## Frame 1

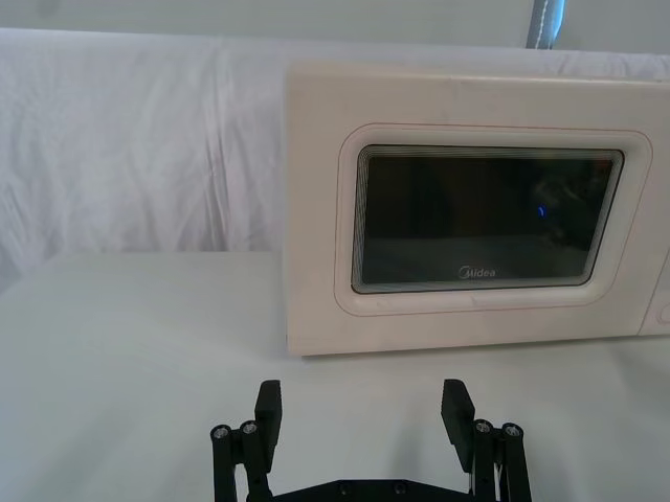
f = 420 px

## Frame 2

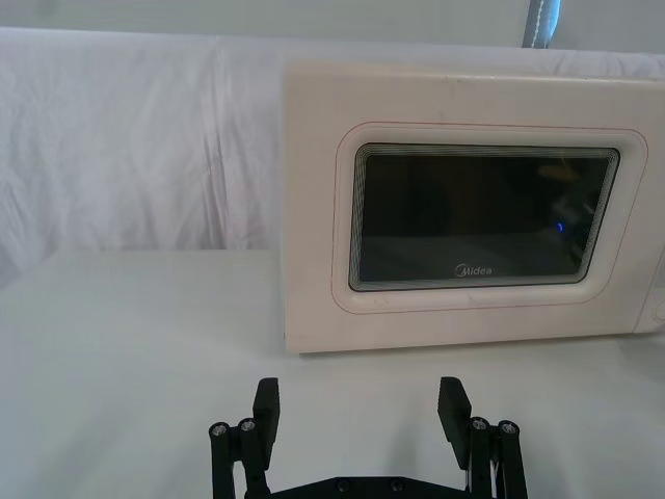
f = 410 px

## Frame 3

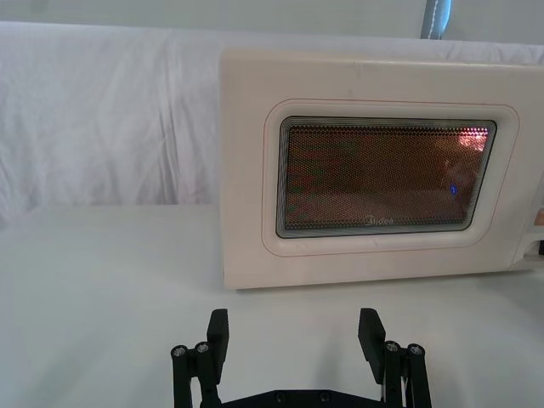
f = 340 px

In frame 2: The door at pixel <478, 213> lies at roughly 13.6 inches from the camera.
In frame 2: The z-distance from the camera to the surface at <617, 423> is 12.4 inches.
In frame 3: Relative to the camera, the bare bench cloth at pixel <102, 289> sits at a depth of 15.0 inches.
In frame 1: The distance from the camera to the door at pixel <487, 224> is 13.8 inches.
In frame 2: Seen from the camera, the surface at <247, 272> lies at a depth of 21.8 inches.
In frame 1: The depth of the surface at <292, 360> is 15.1 inches.
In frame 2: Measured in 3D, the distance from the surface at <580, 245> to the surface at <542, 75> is 6.3 inches.
